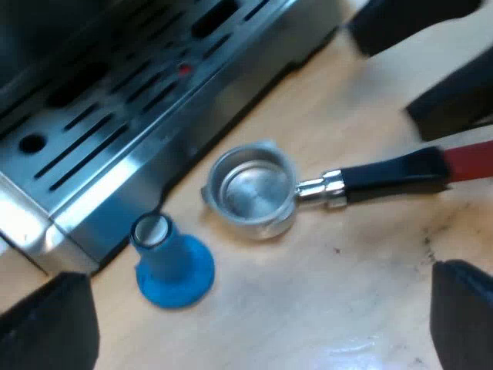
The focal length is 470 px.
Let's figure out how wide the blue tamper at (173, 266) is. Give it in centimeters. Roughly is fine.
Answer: 5 centimeters
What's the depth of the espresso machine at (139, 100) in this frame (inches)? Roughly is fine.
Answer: 13 inches
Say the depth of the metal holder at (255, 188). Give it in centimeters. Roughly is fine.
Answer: 32 centimeters
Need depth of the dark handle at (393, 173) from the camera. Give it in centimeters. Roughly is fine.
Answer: 31 centimeters
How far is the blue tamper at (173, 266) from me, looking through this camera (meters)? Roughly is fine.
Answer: 0.27 meters
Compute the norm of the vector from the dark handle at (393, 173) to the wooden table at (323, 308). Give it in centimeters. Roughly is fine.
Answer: 10 centimeters
